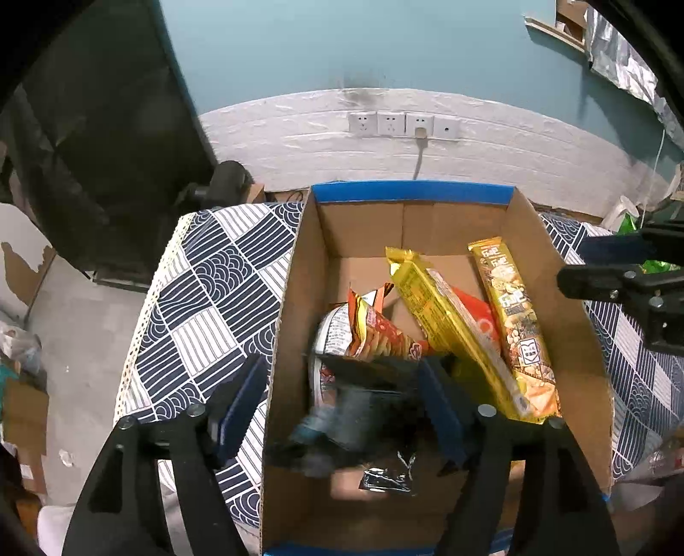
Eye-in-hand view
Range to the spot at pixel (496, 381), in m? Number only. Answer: 0.161
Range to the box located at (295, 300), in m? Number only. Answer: 0.194
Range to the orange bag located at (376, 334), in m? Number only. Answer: 0.165
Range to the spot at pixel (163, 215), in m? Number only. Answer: 0.624
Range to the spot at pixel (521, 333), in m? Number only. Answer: 0.189
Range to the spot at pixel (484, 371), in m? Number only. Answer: 0.166
